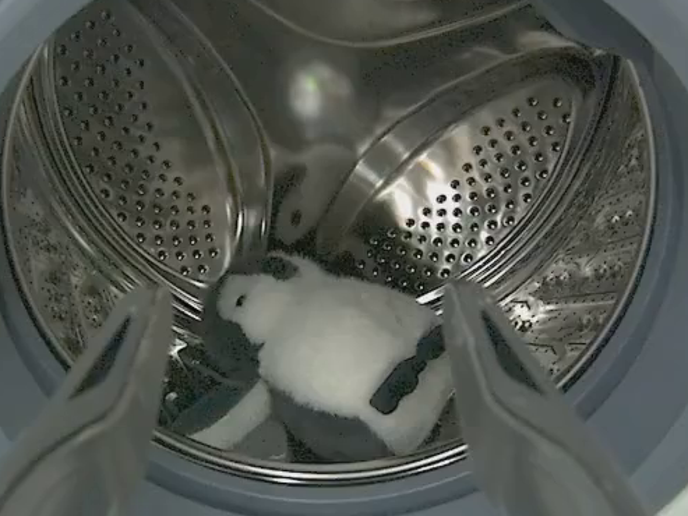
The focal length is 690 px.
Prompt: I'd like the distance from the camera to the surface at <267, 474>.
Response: Close to 39.8cm.

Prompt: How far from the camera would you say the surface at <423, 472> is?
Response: Around 38.6cm.

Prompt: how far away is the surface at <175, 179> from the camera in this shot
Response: It's 63.4cm away.

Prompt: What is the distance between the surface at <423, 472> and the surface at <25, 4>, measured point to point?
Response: Approximately 30.6cm.

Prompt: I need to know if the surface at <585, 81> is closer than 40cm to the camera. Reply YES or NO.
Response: NO.

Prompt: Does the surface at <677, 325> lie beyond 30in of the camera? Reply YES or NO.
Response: NO.

